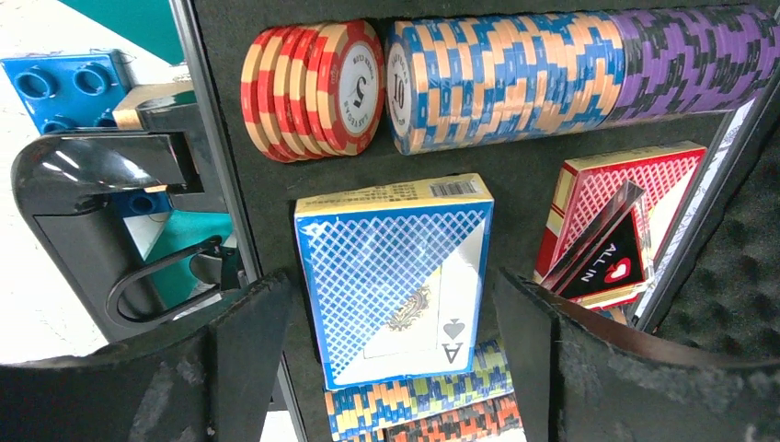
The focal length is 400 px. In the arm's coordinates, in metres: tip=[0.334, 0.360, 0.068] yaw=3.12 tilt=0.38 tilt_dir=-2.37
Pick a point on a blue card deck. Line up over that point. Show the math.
Blue card deck: at (395, 267)
Where the gripper would land: (391, 274)
Gap right in the image ~ 0.000 m
Gap up in the image ~ 0.007 m
Image right, in the arm's axes = (cos(yaw), sin(yaw)) = (cos(3.12), sin(3.12)) = (-1.000, 0.022)
Image up, in the arm's axes = (-sin(yaw), cos(yaw)) = (-0.022, -1.000)
Move = gap right * image right + gap up * image up = 0.000 * (-1.000, 0.022) + 0.007 * (-0.022, -1.000) = (0.000, -0.007) m
New position = tip + move = (0.334, 0.360) + (0.000, -0.007) = (0.334, 0.353) m
Length of the move = sqrt(0.000**2 + (-0.007)**2) = 0.007 m
Lined up to begin with (within 0.02 m)? 0.007 < 0.02, so yes
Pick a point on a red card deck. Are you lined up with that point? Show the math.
Red card deck: at (603, 193)
Where the gripper would land: (391, 274)
Gap right in the image ~ 0.091 m
Gap up in the image ~ 0.019 m
Image right, in the arm's axes = (cos(yaw), sin(yaw)) = (cos(3.12), sin(3.12)) = (-1.000, 0.022)
Image up, in the arm's axes = (-sin(yaw), cos(yaw)) = (-0.022, -1.000)
Move = gap right * image right + gap up * image up = 0.091 * (-1.000, 0.022) + 0.019 * (-0.022, -1.000) = (-0.091, -0.017) m
New position = tip + move = (0.334, 0.360) + (-0.091, -0.017) = (0.243, 0.343) m
Length of the move = sqrt((-0.091)**2 + (-0.017)**2) = 0.093 m
Lined up (within 0.02 m)? 0.093 >= 0.02, so no
